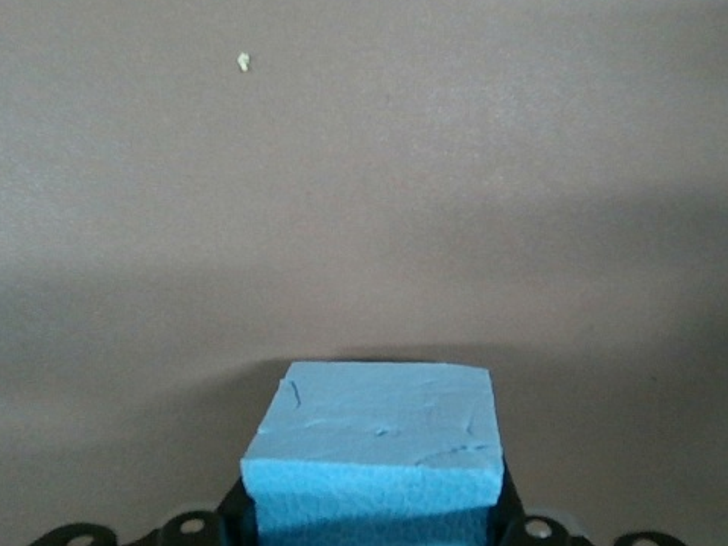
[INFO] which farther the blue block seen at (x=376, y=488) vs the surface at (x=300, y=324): the surface at (x=300, y=324)
